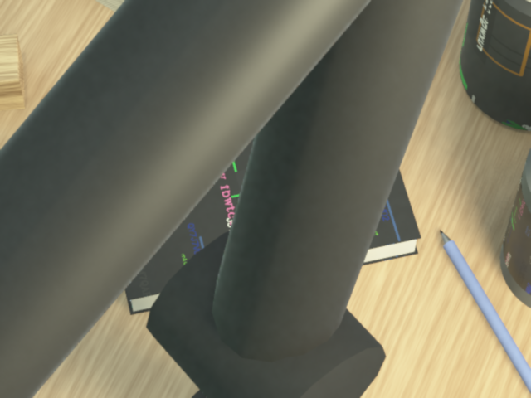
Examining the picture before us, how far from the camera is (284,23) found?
20.88 inches

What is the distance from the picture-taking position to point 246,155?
41.30 inches

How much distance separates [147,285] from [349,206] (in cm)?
33.8

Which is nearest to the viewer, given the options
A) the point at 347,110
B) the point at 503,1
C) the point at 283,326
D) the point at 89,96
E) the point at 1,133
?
the point at 89,96

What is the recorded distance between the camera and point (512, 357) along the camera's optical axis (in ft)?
3.299

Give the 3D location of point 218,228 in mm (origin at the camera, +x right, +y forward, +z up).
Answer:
(-27, 1026, -17)

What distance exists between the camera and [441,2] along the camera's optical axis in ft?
1.969

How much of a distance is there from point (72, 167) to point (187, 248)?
487 mm

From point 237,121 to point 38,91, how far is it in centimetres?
57.0

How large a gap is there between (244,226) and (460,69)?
1.303 ft

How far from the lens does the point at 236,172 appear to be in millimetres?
1044

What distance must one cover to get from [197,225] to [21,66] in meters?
0.159

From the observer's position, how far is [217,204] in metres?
1.033

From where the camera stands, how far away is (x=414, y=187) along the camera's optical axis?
1.064 metres

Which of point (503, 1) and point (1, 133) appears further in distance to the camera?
point (1, 133)

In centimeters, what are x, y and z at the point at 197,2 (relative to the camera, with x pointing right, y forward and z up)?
(-2.0, 52.9, 5.8)

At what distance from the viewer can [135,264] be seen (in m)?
0.553

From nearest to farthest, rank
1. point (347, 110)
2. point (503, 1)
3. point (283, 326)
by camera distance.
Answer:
point (347, 110) < point (283, 326) < point (503, 1)

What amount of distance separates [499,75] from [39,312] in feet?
1.801

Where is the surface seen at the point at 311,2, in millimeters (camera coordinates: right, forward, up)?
(14, 531, 58)

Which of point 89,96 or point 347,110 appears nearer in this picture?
point 89,96

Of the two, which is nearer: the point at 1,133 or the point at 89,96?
the point at 89,96

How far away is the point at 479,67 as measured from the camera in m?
1.052
